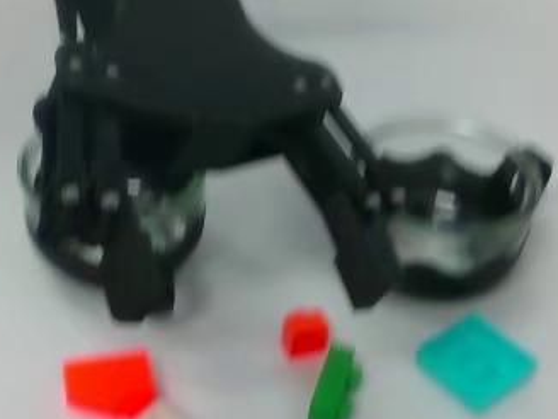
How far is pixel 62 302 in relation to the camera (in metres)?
0.41

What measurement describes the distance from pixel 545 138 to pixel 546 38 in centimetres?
9.3

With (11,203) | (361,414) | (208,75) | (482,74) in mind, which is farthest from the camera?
(482,74)

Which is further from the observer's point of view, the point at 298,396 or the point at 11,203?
the point at 11,203

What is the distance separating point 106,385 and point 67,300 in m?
0.06

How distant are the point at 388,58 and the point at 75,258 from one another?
0.23 m

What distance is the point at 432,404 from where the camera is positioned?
1.269 ft

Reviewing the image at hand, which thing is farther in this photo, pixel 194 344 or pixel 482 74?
pixel 482 74

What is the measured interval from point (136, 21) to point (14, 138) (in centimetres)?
20.6

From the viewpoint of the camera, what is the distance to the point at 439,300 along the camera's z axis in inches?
16.72

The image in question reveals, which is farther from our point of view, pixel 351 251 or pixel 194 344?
pixel 194 344

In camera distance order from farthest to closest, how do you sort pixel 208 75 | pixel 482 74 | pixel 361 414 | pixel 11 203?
pixel 482 74 → pixel 11 203 → pixel 361 414 → pixel 208 75

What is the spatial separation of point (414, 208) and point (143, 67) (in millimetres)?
181

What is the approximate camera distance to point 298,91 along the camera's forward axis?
30.8cm

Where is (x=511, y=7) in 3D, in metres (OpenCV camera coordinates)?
(0.131, -0.115, 0.601)

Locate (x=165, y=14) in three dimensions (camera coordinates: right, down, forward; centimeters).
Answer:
(-3.4, -5.9, 31.1)

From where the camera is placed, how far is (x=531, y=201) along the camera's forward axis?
1.351 ft

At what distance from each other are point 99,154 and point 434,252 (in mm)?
166

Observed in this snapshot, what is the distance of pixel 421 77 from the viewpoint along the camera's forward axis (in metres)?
0.55

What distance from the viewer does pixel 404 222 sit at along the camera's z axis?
403mm

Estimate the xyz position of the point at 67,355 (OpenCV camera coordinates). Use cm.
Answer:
(-8.2, 5.6, 39.4)

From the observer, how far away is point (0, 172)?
18.60 inches

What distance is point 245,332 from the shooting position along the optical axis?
16.03 inches
